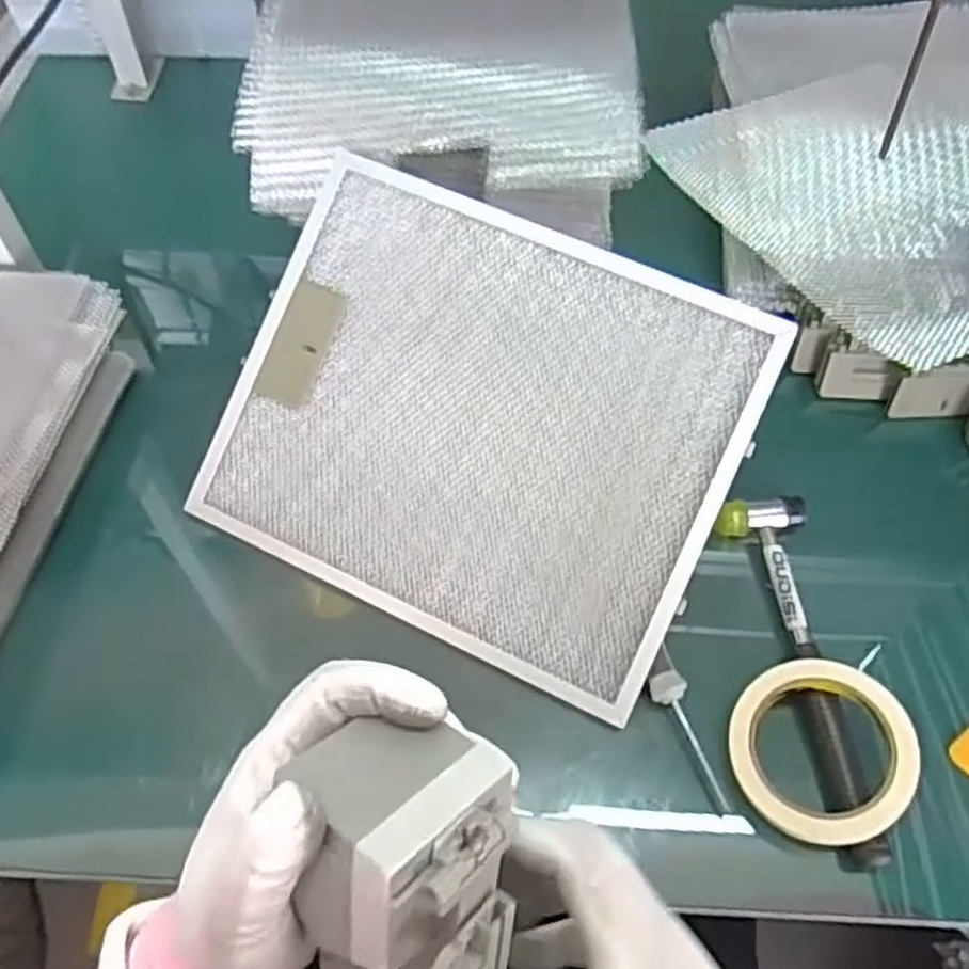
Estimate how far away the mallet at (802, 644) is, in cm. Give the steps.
Edges: (757, 500), (849, 865)
Actual span: about 24.7 cm
Apparent span = sqrt((849 - 757)^2 + (865 - 500)^2) = 376 px
Focal length: about 830 px
Distance = focal length * actual span / apparent span = 830 * 24.7 / 376 = 54.5 cm
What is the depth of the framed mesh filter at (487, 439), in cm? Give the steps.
Edges: (256, 334), (711, 531)
Actual span: about 33.6 cm
Apparent span = sqrt((711 - 256)^2 + (531 - 334)^2) = 496 px
Distance = focal length * actual span / apparent span = 830 * 33.6 / 496 = 56.2 cm
